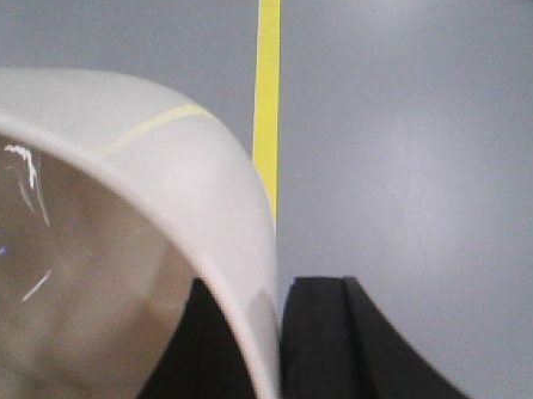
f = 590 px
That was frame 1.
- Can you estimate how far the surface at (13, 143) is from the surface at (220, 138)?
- Roughly 6.6 centimetres.
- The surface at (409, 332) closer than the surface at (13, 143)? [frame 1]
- No.
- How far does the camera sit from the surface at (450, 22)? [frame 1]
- Roughly 150.1 centimetres.
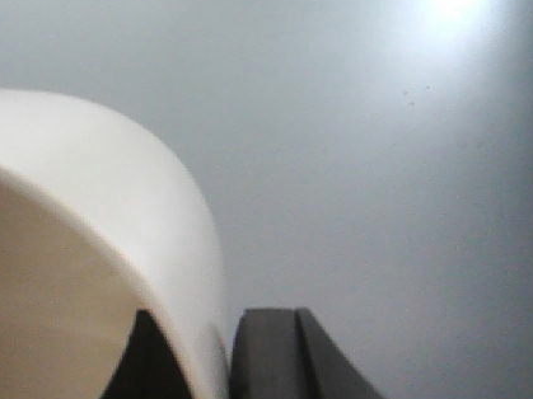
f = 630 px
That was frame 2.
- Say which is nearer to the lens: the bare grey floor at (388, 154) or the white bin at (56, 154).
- The white bin.
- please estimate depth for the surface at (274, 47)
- Roughly 152.3 centimetres.
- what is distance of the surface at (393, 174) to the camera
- Roughly 131.2 centimetres.
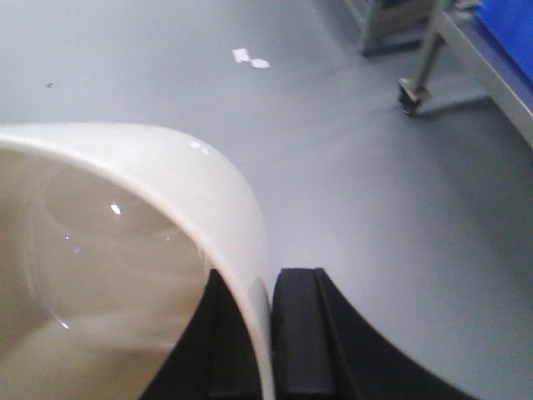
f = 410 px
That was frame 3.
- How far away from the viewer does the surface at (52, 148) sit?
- Roughly 9.9 centimetres.
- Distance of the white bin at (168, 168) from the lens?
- Roughly 11.8 centimetres.
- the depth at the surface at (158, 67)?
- Roughly 162.0 centimetres.
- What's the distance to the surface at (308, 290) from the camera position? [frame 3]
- Roughly 10.3 centimetres.
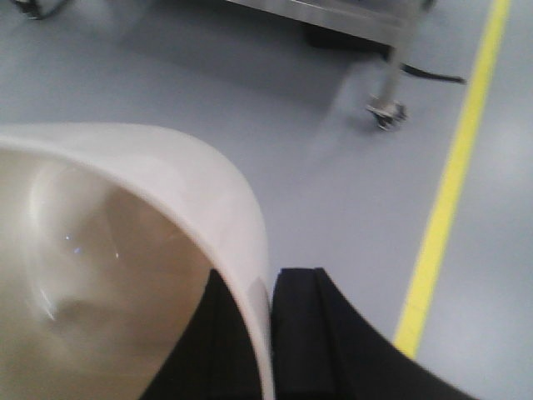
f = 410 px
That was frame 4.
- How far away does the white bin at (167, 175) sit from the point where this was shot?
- Roughly 11.6 centimetres.
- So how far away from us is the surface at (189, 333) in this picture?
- Roughly 8.7 centimetres.
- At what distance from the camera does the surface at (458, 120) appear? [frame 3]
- Roughly 135.6 centimetres.
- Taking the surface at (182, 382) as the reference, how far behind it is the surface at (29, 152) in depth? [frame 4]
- Roughly 8.5 centimetres.
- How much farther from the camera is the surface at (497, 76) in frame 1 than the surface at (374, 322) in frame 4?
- 37.2 centimetres.
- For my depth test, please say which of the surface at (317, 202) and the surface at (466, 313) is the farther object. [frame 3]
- The surface at (317, 202).
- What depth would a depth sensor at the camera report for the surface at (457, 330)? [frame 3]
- Roughly 99.3 centimetres.
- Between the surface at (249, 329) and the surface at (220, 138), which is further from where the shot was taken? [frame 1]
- The surface at (220, 138).
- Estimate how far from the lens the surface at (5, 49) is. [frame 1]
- Roughly 152.2 centimetres.
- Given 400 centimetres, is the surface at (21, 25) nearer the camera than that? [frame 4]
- Yes.
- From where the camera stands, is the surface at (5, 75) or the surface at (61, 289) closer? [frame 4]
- The surface at (61, 289).
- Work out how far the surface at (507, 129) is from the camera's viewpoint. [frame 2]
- Roughly 137.6 centimetres.
